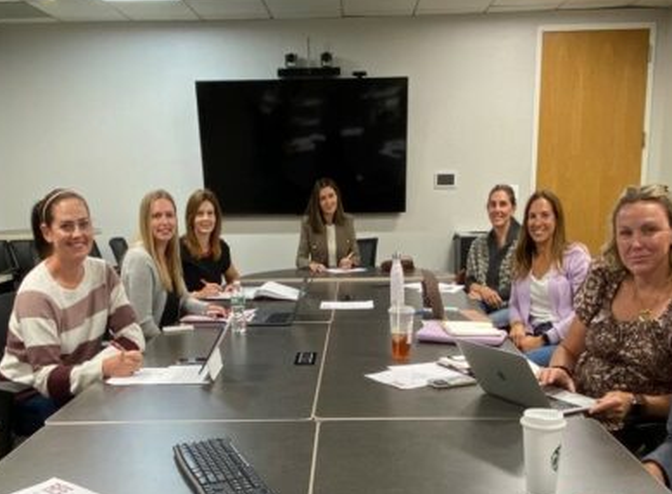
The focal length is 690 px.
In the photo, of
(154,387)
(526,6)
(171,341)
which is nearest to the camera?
(154,387)

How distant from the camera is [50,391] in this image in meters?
2.36

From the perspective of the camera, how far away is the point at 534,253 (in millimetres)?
3747

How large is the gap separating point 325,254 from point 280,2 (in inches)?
81.4

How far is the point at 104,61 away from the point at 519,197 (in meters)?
3.97

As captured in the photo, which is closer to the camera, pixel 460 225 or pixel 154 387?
pixel 154 387

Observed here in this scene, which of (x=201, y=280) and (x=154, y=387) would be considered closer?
(x=154, y=387)

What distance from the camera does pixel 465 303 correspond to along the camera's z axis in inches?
144

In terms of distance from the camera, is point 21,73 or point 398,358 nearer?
point 398,358

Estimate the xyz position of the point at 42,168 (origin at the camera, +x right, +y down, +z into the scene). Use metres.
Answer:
(-2.71, -0.71, 6.44)

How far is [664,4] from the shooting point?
6.02 metres

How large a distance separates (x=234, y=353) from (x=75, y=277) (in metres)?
0.69

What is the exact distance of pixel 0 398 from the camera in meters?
2.32

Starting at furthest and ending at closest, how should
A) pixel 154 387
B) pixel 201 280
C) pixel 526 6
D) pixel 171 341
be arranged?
pixel 526 6
pixel 201 280
pixel 171 341
pixel 154 387

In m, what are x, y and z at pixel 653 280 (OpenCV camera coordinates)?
(1.06, 0.12, 2.29)

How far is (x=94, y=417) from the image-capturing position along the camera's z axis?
1.94m

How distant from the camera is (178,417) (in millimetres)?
1907

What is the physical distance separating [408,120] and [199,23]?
6.72 ft

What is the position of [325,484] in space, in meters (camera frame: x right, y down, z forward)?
(-0.02, 0.51, 1.43)

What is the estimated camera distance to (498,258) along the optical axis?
14.8ft

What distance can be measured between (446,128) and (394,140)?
49 cm

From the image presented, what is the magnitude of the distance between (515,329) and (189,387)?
5.48 feet

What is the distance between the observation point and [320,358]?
2512mm
